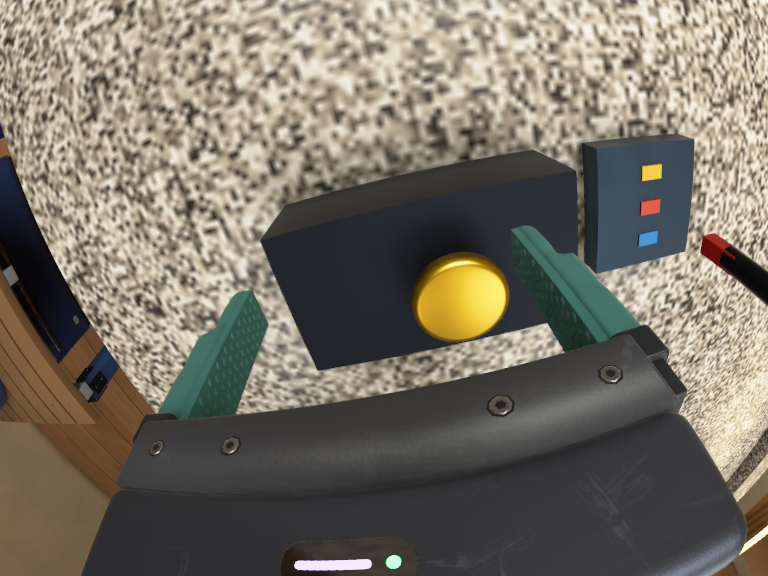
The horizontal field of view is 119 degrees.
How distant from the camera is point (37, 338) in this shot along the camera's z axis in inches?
16.71

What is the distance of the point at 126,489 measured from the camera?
5.6 cm

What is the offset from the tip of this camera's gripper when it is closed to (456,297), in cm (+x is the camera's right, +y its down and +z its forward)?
(3.7, 0.8, 3.0)

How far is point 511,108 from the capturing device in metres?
0.218

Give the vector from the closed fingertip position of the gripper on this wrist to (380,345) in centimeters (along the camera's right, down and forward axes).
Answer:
(-0.1, 4.1, 8.2)

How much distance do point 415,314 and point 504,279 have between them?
0.049 meters

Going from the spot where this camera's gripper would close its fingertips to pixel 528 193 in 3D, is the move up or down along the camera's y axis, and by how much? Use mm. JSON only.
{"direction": "up", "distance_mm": 47}

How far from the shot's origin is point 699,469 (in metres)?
0.034

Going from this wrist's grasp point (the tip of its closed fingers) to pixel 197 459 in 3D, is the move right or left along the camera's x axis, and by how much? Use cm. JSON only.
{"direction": "left", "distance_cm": 3.6}

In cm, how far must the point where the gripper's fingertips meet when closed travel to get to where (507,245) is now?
8.8

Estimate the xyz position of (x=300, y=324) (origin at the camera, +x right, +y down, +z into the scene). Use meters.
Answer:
(-0.052, 0.023, 0.226)

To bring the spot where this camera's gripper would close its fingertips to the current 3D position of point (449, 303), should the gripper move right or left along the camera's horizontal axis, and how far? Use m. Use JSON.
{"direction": "right", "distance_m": 0.034}

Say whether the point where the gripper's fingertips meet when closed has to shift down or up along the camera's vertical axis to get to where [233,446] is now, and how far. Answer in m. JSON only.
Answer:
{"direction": "down", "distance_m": 0.034}

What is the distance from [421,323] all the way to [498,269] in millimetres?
49

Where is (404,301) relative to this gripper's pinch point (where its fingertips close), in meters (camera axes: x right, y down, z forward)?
(0.013, 0.012, 0.066)

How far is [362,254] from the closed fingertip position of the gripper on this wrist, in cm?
5.3

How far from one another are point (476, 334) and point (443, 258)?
0.048 metres

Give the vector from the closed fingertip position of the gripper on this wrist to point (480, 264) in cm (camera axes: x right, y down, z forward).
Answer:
(4.8, -0.8, 2.2)

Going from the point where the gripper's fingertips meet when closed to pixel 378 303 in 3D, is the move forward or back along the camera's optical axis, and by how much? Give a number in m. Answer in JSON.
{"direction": "forward", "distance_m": 0.066}

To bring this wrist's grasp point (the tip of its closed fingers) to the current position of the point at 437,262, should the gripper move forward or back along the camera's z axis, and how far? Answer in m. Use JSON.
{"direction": "forward", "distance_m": 0.026}
